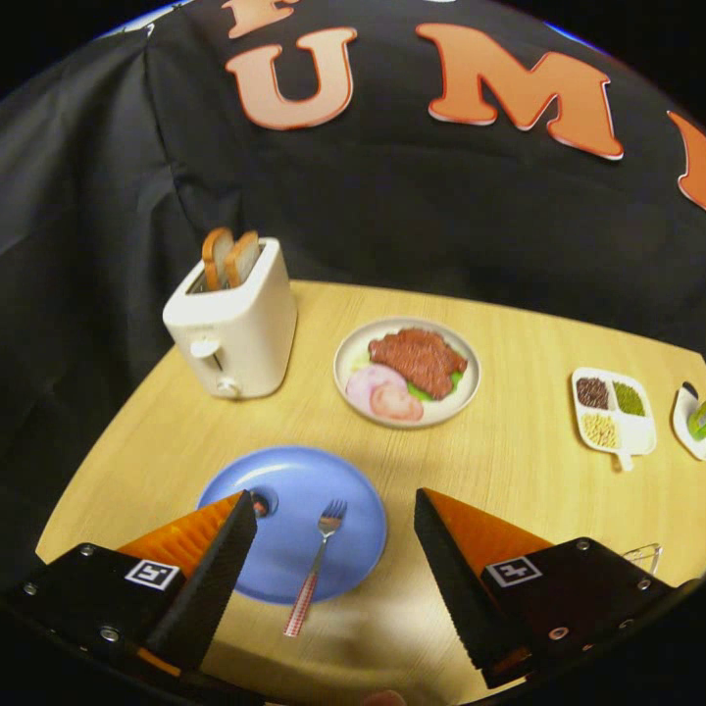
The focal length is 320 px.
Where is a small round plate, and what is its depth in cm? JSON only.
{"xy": [374, 388], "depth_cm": 41.6}
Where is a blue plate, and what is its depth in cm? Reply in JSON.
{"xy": [300, 477], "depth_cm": 33.6}
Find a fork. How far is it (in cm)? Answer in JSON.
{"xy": [334, 513], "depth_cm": 30.1}
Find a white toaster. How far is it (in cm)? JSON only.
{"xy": [230, 325], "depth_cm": 33.1}
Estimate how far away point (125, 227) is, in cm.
60.3
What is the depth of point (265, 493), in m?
0.322
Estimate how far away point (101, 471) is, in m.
0.355
